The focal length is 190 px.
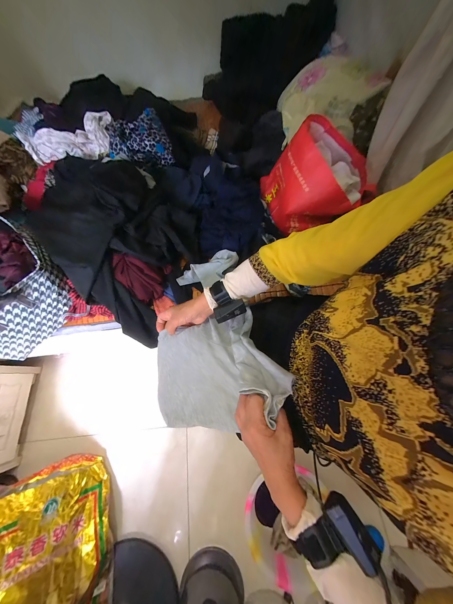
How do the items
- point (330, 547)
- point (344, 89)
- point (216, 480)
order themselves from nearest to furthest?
point (330, 547) → point (344, 89) → point (216, 480)

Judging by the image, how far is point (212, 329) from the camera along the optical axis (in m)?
0.478

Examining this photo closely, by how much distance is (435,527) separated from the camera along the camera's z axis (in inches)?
6.26

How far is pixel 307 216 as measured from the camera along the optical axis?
1.925 ft

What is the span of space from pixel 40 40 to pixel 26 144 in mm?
1087

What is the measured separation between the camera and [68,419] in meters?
0.983

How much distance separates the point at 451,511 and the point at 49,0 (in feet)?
7.418

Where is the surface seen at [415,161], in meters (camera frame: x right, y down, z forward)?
(0.501, -0.371, 0.503)

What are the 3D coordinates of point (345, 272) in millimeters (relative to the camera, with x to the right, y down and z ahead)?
(188, -47, 302)

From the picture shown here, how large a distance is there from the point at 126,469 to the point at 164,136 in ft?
4.767

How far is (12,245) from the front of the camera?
0.529 meters

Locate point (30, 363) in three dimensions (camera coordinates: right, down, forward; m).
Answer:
(-1.048, 0.327, 1.015)

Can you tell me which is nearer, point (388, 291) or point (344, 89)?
point (388, 291)

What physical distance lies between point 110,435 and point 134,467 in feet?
0.630

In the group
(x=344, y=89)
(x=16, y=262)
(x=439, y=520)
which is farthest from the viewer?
(x=344, y=89)

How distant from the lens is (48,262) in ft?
1.786

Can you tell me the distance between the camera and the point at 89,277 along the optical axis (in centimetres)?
53.4

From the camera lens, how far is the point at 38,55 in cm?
118.8

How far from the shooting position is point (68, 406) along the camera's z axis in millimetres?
1003

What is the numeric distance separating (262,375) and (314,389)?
0.105 metres

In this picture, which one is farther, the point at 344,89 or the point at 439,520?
the point at 344,89

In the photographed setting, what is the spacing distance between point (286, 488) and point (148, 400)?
89.2 centimetres

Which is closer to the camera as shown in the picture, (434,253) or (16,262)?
(434,253)
